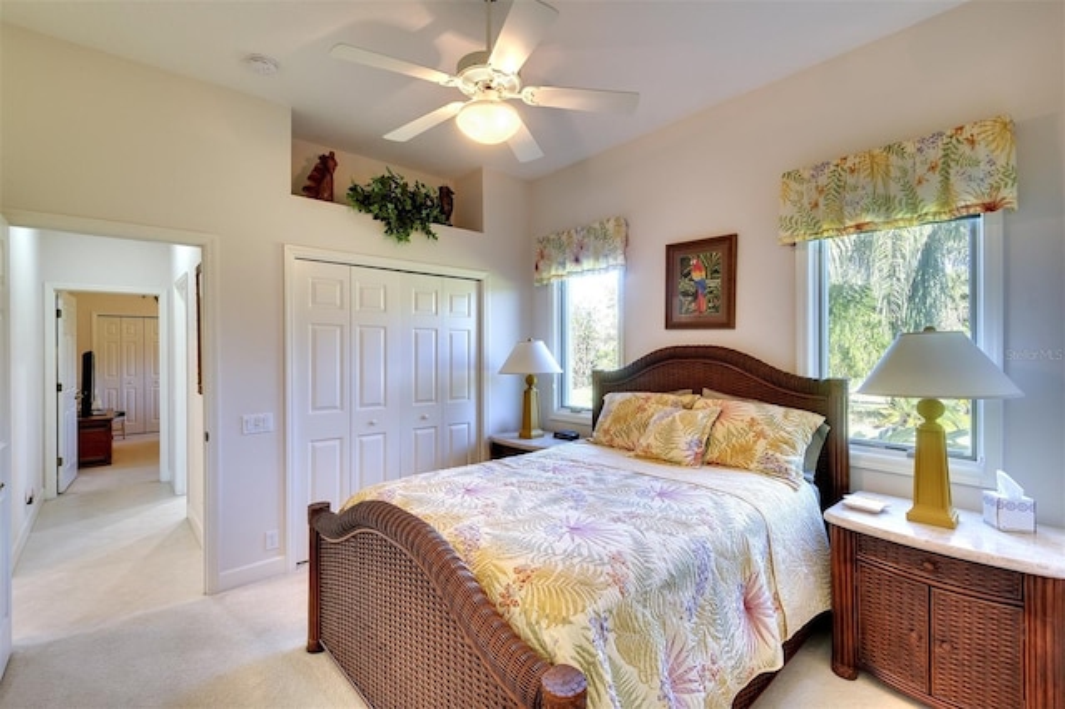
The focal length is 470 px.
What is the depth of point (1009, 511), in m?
1.85
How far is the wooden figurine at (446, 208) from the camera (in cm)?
405.1
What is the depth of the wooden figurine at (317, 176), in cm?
336.9
